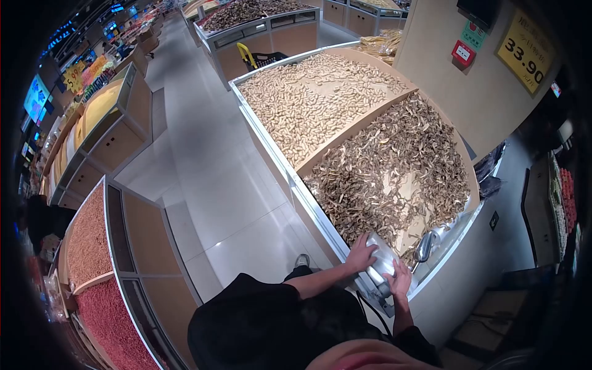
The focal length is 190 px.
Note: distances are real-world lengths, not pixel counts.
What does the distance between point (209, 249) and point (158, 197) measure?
3.057 ft

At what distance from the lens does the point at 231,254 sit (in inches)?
56.30

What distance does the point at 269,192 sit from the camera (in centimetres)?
168.4

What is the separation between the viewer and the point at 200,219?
5.210 ft

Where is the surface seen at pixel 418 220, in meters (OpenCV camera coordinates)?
(0.511, 0.173, 0.694)

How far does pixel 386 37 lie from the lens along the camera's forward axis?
122.5 centimetres

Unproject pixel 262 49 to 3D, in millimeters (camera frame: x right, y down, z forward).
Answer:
(-513, -1726, 2007)

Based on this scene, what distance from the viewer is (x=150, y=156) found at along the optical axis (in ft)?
6.317

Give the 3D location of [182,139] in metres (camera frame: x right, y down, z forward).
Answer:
(-1.550, -0.527, 2.055)

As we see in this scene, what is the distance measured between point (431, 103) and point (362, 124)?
1.351 ft

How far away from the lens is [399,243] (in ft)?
2.229

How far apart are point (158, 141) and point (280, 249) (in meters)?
2.213

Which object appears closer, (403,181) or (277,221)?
(403,181)

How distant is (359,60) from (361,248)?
3.503 ft

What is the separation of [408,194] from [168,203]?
2104mm

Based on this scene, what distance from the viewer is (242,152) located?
1.915 m

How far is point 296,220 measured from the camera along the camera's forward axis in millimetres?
1552

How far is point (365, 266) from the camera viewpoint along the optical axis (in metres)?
0.553

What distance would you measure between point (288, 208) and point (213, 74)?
2.818 metres
